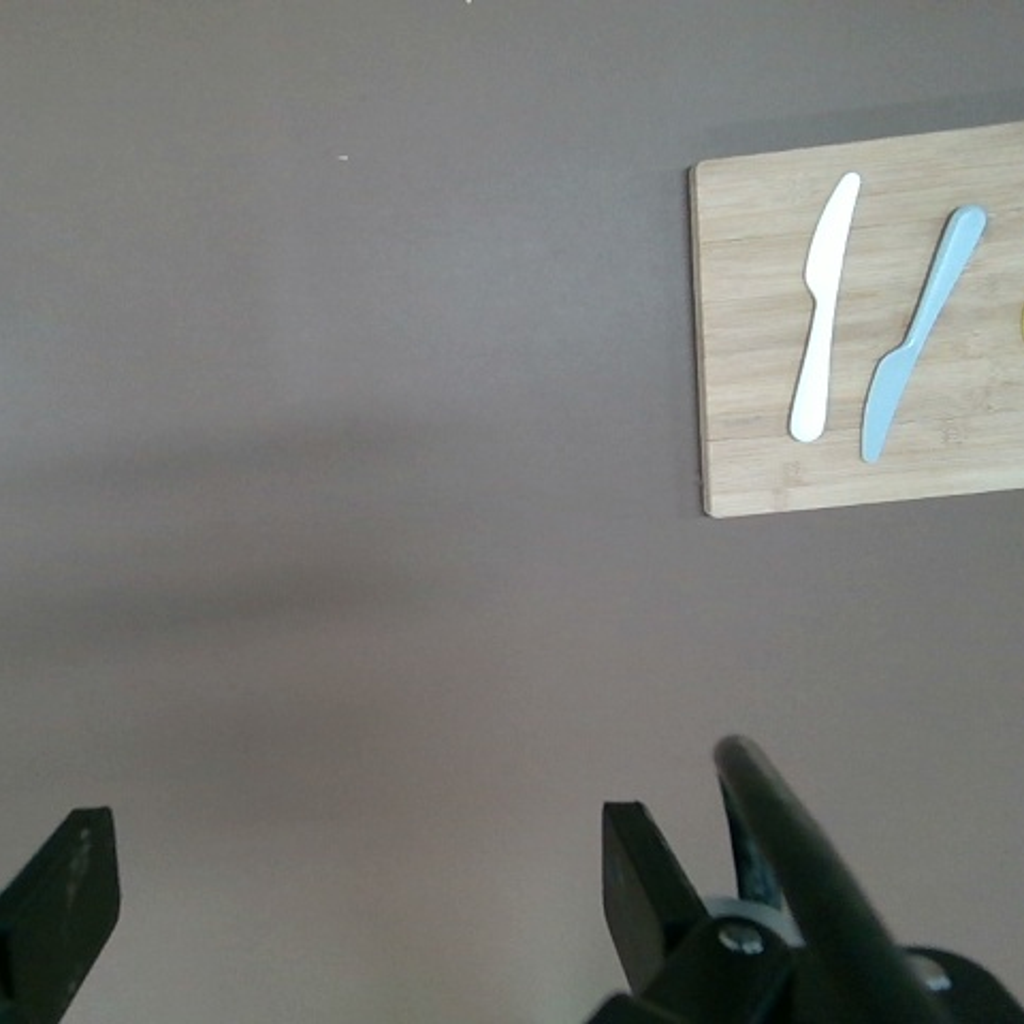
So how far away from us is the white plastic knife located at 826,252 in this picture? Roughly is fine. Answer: 21 inches
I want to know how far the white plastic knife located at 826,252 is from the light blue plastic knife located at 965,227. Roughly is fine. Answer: 3 inches
